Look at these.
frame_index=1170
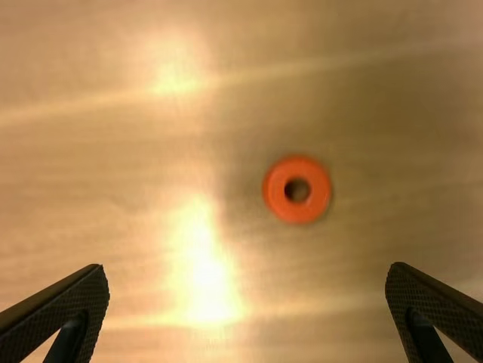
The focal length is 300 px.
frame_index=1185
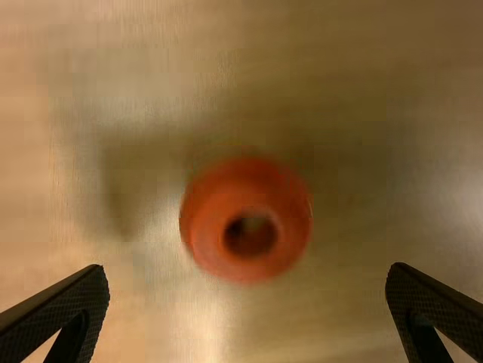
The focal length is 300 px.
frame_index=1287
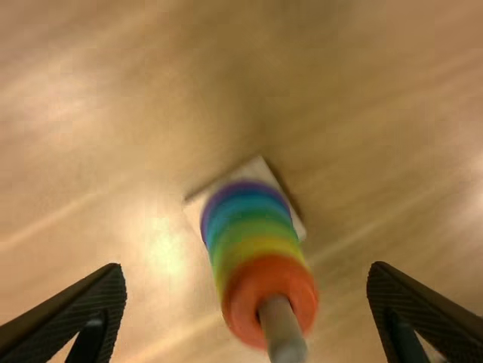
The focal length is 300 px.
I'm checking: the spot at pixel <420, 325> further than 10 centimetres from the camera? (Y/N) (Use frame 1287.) N
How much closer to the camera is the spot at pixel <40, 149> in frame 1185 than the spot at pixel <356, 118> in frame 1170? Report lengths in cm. 10.3
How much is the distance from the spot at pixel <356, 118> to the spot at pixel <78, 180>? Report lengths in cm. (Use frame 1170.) 20.1
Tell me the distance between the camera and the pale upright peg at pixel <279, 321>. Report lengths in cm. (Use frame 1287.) 11.2
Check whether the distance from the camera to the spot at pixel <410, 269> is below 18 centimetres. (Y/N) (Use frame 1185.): Y
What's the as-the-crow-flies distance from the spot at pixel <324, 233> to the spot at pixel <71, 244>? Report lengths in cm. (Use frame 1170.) 18.4
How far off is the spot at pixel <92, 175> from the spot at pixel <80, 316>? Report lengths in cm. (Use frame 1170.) 16.6
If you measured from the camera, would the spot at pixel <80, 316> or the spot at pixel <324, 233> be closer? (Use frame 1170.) spot at pixel <80, 316>
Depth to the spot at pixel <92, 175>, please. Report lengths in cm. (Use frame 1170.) 21.3
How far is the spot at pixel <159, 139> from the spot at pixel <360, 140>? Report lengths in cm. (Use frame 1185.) 6.8
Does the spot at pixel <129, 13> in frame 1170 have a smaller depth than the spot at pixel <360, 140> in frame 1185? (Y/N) N
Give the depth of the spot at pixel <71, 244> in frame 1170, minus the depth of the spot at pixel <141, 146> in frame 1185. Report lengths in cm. 12.2
